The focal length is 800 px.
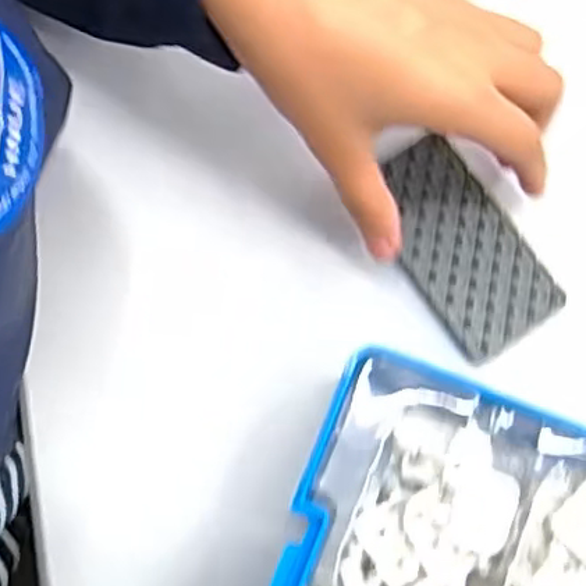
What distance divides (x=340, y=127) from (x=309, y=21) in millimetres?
42

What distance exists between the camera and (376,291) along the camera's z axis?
355 mm

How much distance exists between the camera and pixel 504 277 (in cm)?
34.7

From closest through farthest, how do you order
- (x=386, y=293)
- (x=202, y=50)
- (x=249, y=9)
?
(x=249, y=9)
(x=202, y=50)
(x=386, y=293)

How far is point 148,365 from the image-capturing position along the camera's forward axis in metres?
0.36

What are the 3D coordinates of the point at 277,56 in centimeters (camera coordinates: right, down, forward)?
(-0.5, -8.0, 27.0)

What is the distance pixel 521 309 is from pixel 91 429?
196 mm

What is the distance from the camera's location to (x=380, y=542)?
0.28m

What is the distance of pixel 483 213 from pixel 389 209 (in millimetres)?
61

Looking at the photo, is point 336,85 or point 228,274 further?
point 228,274

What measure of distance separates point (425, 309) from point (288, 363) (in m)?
0.07

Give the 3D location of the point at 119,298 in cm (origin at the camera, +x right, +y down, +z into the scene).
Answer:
(-7.8, 0.2, 36.4)

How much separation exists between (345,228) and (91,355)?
0.13 metres

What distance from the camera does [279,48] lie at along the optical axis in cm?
26.7

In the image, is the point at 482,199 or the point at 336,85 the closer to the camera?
the point at 336,85

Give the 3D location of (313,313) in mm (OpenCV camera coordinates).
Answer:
(10, 9, 358)

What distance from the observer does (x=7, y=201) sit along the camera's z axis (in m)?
0.25

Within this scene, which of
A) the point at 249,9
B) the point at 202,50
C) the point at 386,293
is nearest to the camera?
the point at 249,9

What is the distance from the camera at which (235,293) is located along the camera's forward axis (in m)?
0.36

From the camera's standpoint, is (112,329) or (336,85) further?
(112,329)

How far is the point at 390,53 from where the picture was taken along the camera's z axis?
0.870 feet

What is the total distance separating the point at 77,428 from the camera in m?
0.36

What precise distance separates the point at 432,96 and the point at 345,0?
4.4 cm
